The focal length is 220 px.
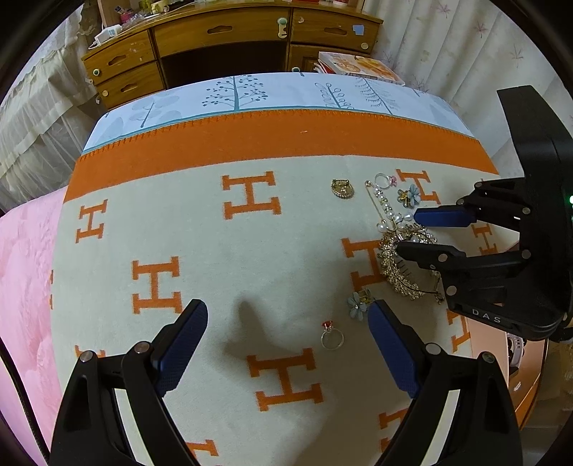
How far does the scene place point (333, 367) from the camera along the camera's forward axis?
0.136 metres

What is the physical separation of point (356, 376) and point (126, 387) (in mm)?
145

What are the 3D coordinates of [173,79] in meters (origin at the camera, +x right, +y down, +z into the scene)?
(-0.466, -0.686, 0.641)

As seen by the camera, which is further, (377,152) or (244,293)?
(377,152)

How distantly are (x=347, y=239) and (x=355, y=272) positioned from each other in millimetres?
28

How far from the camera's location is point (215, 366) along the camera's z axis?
13.2 centimetres

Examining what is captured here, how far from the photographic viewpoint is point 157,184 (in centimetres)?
17.8

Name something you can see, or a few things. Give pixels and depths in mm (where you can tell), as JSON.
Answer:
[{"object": "book", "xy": [358, 68], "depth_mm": 474}, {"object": "gold rhinestone hair comb", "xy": [394, 269], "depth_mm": 163}, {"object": "red-stone ring", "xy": [331, 335]}, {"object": "pink cover", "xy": [25, 272]}, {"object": "peach-coloured jewelry tray", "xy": [501, 344]}, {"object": "grey-blue flower clip", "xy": [358, 303], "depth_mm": 153}]

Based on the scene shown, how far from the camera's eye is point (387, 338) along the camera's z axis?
3.40 inches

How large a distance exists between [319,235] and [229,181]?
0.296ft

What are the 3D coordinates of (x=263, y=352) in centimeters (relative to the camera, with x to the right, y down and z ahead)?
(-1.5, 7.5, 13.8)

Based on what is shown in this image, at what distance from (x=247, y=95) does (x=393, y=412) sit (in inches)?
14.52

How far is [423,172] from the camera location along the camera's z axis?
205 millimetres

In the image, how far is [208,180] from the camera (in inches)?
7.16

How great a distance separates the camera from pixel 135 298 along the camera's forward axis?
0.467 feet

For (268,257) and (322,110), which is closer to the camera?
(268,257)

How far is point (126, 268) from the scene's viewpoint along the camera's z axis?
0.149 m
